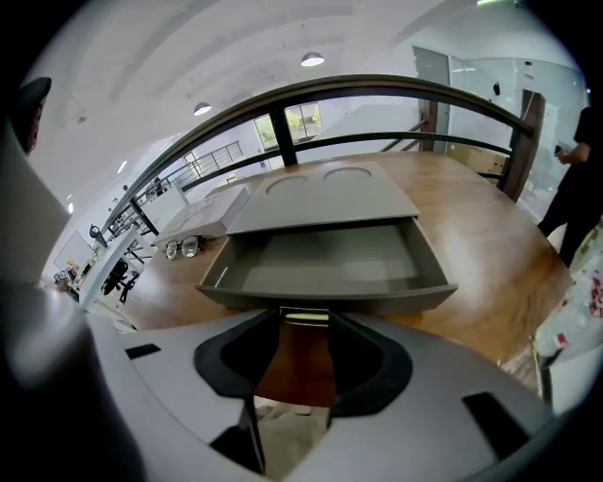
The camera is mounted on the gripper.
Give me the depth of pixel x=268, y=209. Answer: I'd estimate 203mm.
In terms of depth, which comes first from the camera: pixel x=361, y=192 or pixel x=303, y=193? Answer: Pixel x=361, y=192, I think.
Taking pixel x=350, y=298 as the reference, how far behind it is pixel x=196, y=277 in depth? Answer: Depth difference is 141mm.
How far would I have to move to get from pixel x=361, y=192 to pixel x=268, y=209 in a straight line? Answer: Looks like 133mm.
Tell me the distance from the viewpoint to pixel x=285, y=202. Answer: 206mm from the camera.
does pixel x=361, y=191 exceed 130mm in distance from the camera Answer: yes
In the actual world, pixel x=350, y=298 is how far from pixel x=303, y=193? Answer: About 177mm apart.
